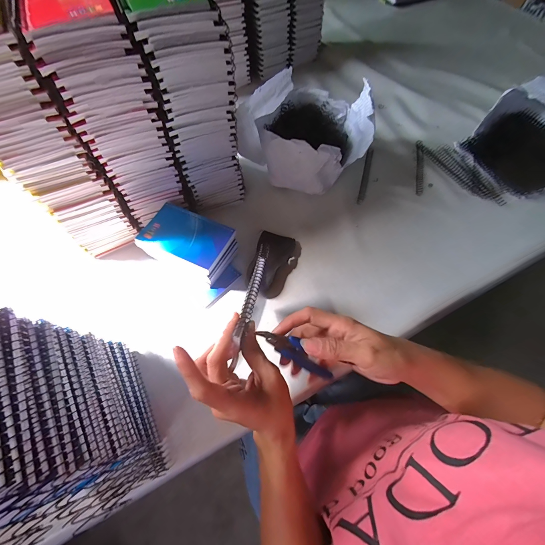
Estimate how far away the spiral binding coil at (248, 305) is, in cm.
30.4
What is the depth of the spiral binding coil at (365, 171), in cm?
54.7
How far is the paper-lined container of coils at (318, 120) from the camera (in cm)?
51.3
